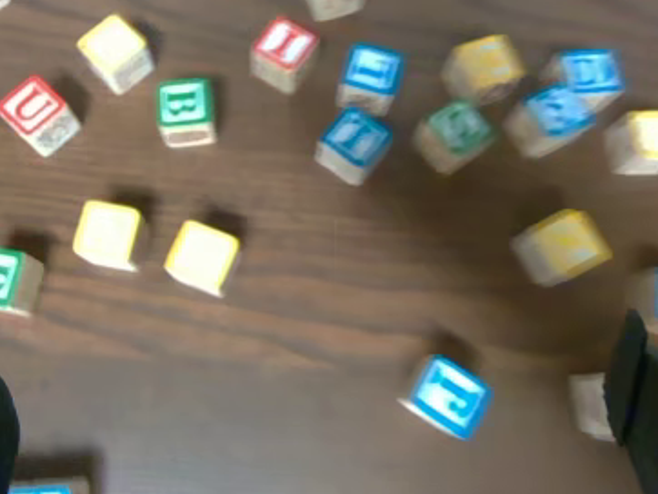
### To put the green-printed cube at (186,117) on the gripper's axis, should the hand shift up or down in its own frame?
Go down.

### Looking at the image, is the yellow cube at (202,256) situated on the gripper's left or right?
Left!

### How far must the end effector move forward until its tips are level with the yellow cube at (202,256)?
I'd say 20.3 cm.

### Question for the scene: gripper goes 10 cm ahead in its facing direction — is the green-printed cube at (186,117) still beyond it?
yes

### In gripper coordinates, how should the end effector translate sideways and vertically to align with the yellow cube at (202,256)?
Shift 5.3 cm left and 8.9 cm down.

